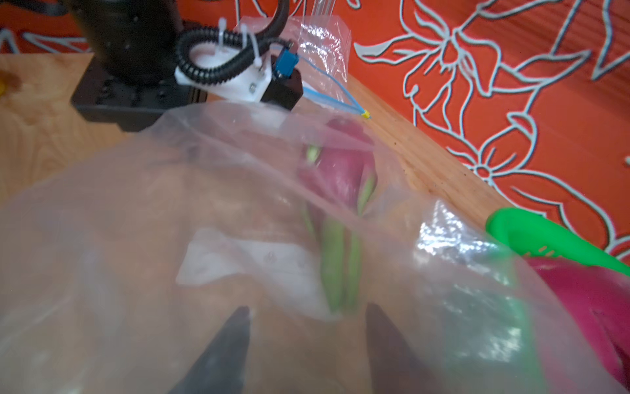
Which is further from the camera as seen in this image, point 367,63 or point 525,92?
point 367,63

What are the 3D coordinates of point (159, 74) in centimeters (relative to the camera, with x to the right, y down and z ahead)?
(-11.0, -8.1, 16.3)

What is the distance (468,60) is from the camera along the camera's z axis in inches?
16.31

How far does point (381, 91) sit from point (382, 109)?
84 mm

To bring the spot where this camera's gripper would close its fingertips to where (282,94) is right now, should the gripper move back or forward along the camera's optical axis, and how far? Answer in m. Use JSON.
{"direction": "forward", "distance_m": 0.094}

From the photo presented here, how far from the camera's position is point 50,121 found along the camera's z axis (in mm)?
223

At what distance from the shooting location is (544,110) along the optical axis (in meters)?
0.370

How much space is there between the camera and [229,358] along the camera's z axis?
0.072 meters

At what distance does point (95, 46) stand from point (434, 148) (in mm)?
503

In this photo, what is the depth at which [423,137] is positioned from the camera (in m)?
0.466

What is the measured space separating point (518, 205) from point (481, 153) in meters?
0.117

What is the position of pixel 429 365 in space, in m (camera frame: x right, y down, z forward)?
(0.067, 0.089, 0.122)

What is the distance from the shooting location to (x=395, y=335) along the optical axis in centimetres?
13.7

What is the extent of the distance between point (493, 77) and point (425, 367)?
48.2 centimetres

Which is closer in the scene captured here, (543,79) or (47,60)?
(47,60)

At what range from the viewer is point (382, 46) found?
509mm

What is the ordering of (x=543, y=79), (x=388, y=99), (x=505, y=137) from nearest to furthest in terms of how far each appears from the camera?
(x=543, y=79) → (x=505, y=137) → (x=388, y=99)

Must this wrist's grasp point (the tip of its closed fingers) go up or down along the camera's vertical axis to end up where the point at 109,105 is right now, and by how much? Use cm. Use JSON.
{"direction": "up", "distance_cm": 10.6}

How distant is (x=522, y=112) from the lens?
15.30 inches

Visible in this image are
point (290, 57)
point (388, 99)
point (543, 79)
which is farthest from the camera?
point (388, 99)

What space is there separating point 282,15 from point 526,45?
0.435 metres

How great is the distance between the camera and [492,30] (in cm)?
38.0

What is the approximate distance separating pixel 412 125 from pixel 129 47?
1.618 ft

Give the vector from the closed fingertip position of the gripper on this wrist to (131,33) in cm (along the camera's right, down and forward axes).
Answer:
(-11.2, -14.3, 4.2)

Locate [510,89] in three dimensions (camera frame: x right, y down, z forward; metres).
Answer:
(0.358, -0.169, 0.389)

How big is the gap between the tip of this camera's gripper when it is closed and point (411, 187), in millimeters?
301

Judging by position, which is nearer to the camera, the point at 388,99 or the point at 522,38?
the point at 522,38
